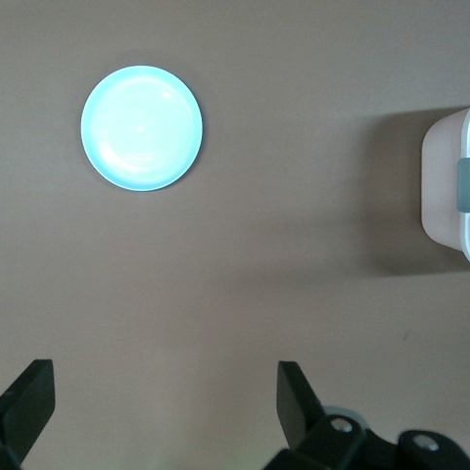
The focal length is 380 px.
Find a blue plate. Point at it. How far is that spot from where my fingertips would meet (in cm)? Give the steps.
Where the fingertips would meet: pixel (165, 382), depth ≈ 16.4 cm
Blue plate: pixel (141, 117), depth ≈ 58.4 cm
Ahead = object depth − fingertip depth = 58.4 − 16.4 = 42.0 cm
Right of the fingertips ≈ -6.3 cm
Down from the fingertips ≈ -25.1 cm
Straight-line distance = √(ahead² + right² + down²) = √(42.0² + (-6.3)² + (-25.1)²) = 49.3 cm
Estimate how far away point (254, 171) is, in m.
0.597
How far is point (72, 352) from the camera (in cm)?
64.7
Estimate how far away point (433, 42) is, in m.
0.563
